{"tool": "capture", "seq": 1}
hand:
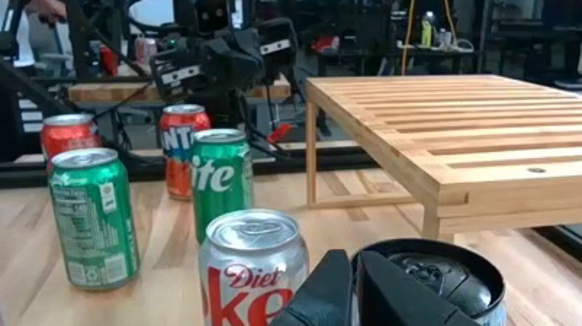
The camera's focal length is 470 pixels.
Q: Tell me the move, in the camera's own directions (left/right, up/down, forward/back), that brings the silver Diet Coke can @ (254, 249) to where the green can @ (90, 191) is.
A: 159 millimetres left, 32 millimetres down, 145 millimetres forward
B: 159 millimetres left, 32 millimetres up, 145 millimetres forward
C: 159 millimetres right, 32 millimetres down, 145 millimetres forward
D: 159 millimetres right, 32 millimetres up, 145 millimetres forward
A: B
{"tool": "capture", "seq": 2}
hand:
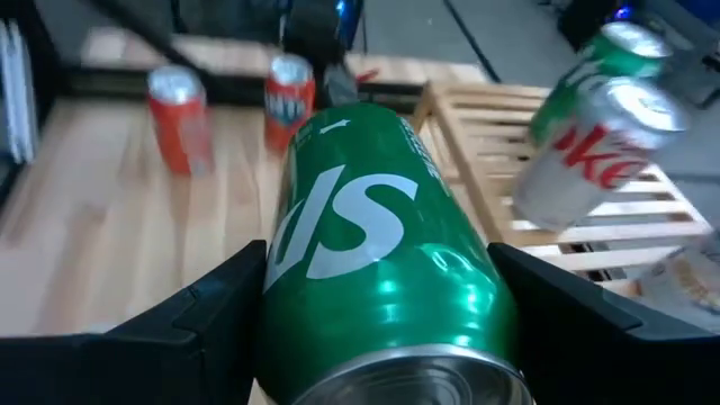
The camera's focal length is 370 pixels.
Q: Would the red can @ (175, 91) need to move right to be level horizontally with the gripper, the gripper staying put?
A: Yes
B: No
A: A
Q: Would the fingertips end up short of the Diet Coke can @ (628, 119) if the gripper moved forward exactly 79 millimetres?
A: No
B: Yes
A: B
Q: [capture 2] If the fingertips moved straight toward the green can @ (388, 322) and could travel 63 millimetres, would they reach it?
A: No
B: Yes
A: B
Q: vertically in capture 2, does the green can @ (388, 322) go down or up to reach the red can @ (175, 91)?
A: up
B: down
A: A
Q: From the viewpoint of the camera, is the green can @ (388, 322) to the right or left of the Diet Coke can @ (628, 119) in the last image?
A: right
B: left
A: B
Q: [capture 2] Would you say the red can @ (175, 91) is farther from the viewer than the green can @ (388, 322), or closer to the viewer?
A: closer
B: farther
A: B
